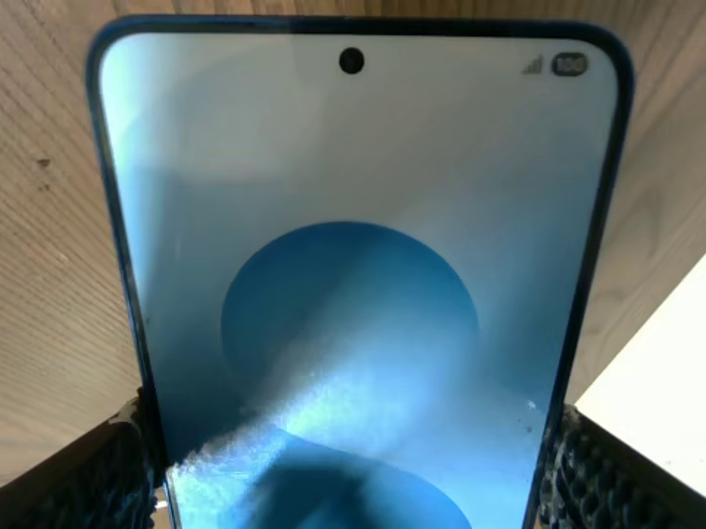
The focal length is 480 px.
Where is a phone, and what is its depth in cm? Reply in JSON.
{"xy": [359, 163], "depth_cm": 6.8}
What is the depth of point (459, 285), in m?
0.07
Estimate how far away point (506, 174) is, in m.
0.07
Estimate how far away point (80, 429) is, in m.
0.33
